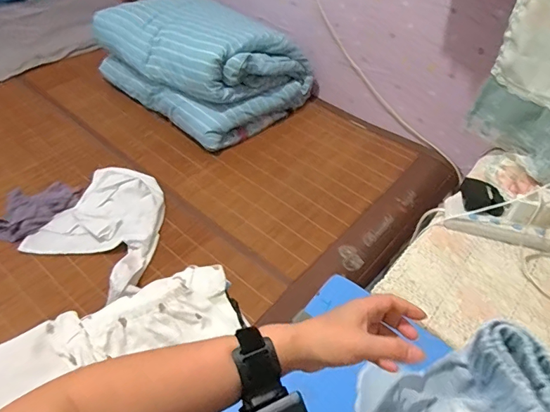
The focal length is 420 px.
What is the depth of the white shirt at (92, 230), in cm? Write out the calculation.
Edge pixels: (165, 204), (106, 304)
Physical span: about 31.5 cm
Span in pixels = sqrt((165 - 106)^2 + (304 - 204)^2) = 116 px
Distance = focal length * physical span / span in pixels = 420 * 31.5 / 116 = 114.1 cm
